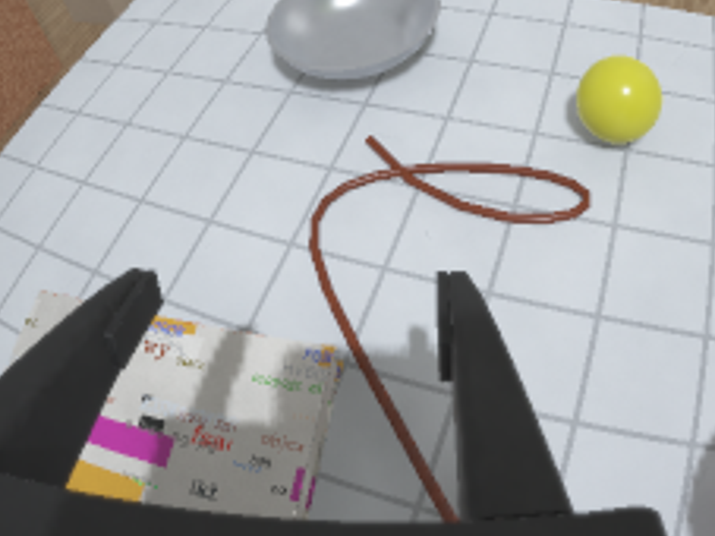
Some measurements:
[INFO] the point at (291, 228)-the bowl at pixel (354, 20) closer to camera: the point at (291, 228)
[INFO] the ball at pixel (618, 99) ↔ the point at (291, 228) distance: 151 mm
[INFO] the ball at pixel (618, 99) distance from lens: 237 mm
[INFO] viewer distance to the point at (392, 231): 265 mm
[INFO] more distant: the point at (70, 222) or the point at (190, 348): the point at (70, 222)
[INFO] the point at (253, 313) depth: 256 mm
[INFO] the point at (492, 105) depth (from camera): 292 mm
